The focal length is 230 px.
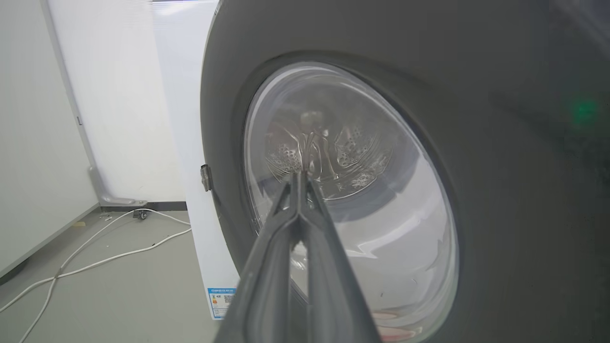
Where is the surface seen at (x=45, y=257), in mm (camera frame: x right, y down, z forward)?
(-972, 353, 836)

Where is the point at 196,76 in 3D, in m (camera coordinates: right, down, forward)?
(-0.174, -0.145, 0.384)

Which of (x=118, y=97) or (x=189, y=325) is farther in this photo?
(x=118, y=97)

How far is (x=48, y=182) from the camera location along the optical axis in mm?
833

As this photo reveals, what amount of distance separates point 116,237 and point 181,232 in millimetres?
263

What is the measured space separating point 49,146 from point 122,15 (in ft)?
1.826

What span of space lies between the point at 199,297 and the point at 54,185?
0.732 meters

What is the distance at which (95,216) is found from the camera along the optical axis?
109.7 centimetres

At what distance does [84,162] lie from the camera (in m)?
0.996

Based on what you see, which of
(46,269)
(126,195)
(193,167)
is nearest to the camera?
(193,167)

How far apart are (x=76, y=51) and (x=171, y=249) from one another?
2.767 feet

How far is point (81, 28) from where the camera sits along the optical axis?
0.827 m

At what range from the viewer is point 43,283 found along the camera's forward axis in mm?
729

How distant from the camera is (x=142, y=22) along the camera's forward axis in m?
0.832

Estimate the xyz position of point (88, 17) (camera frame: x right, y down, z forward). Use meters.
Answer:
(-0.783, -0.540, 0.815)

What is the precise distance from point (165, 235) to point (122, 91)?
1.996 ft

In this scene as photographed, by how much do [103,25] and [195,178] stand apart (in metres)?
0.848

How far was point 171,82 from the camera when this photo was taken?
385mm

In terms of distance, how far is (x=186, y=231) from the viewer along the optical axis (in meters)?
0.987

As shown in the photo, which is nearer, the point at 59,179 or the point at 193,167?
the point at 193,167

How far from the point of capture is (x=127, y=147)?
3.318ft

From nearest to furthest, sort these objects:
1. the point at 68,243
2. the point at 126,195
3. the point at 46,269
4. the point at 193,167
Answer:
the point at 193,167, the point at 46,269, the point at 68,243, the point at 126,195
